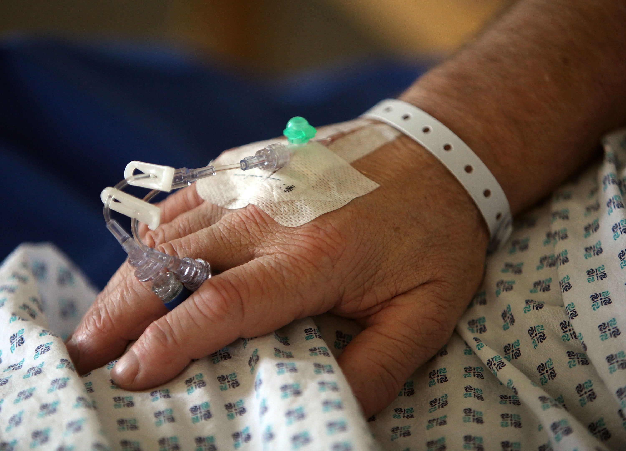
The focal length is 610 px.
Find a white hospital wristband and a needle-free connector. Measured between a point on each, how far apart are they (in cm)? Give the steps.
White hospital wristband: pixel (452, 161), depth ~ 24.1 cm
Needle-free connector: pixel (268, 158), depth ~ 22.1 cm
Gap in the image plane ~ 7.2 cm
Depth gap = 24.1 - 22.1 = 2.0 cm
Straight-line distance = sqrt(gap in the image plane**2 + depth gap**2) = sqrt(7.2**2 + 2.0**2) = 7.5 cm
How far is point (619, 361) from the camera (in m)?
0.192
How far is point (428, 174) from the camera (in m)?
0.240
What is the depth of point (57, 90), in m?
0.323
